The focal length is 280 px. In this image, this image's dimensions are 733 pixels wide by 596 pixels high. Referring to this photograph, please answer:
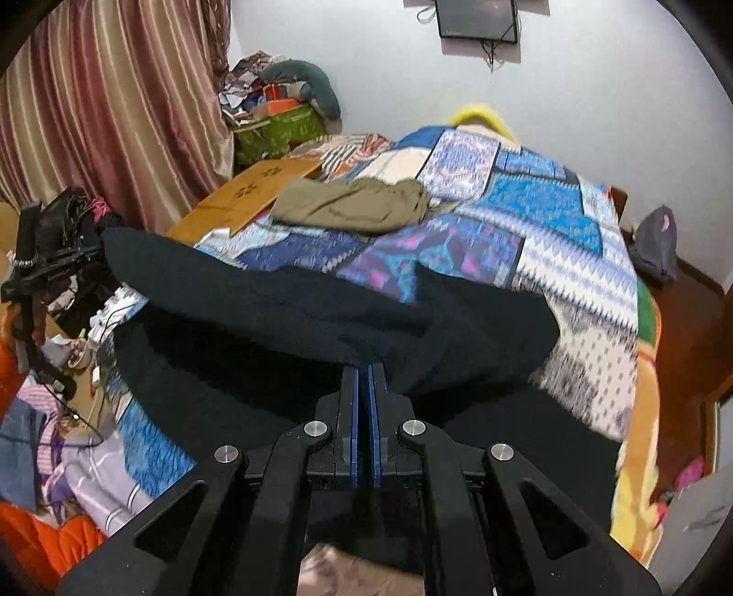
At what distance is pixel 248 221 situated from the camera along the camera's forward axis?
69.0 centimetres

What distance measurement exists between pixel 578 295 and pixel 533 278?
78mm

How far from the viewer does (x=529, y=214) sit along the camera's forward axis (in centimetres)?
40.6

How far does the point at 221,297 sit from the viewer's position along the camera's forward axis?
14.9cm

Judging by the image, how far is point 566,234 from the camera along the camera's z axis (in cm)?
36.4

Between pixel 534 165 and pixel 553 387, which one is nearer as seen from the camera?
pixel 553 387

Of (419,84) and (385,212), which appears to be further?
(419,84)

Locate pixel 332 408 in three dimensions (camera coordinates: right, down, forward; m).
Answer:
(-0.008, 0.034, 0.087)

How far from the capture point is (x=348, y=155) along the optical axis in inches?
40.10

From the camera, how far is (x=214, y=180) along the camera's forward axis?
154.3cm

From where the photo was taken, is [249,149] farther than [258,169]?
Yes

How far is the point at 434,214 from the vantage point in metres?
0.452

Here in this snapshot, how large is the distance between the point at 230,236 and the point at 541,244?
678 mm

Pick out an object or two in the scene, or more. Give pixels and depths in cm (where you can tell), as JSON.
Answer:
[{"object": "patchwork bedspread", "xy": [527, 220], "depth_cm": 38.8}, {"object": "dark bag", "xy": [655, 248]}]

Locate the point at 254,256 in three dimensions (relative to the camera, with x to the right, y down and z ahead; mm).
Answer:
(-174, -78, 447)

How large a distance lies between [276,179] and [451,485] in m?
0.956

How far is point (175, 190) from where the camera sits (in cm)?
134.8

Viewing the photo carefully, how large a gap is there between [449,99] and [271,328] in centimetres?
164.5
